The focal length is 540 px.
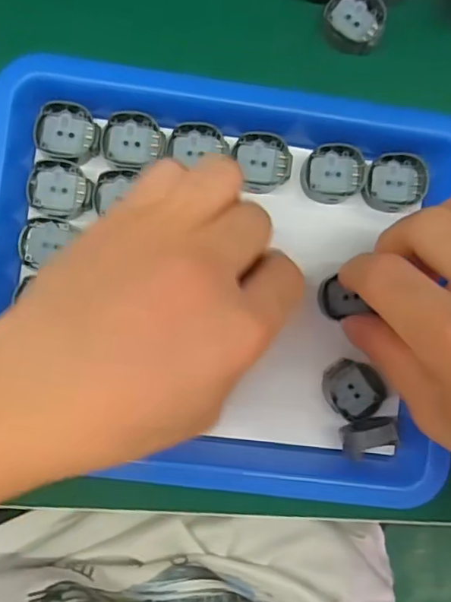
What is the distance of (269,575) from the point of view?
325mm

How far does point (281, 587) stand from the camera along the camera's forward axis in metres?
0.322

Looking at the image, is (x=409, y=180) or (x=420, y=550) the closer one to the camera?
(x=409, y=180)

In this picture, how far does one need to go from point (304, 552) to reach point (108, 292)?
0.816 feet

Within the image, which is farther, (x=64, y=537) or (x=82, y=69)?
(x=64, y=537)

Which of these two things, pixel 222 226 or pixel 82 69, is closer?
pixel 222 226

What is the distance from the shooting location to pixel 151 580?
30.4 cm

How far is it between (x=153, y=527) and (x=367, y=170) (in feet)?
0.771

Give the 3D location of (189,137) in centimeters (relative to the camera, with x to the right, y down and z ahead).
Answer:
(-1.7, -7.5, 24.6)

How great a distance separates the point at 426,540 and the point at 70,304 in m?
1.037

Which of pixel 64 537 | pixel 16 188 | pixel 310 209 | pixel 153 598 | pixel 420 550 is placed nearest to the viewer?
pixel 16 188

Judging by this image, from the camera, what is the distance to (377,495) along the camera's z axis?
0.249 meters

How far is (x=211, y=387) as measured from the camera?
0.562ft

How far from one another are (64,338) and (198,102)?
14.8 centimetres

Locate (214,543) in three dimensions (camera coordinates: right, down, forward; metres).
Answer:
(-0.007, 0.147, 0.326)

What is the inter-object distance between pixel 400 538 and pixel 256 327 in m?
1.006

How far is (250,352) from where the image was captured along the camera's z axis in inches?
6.70

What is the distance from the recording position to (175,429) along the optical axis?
0.178m

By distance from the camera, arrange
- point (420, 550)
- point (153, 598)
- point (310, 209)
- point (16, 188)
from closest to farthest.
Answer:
point (16, 188) < point (310, 209) < point (153, 598) < point (420, 550)

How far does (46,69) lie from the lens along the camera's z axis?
0.749 feet

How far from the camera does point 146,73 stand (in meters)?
0.252

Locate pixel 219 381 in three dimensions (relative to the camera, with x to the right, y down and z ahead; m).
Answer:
(-0.002, 0.026, 0.171)

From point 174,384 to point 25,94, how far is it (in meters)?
0.147
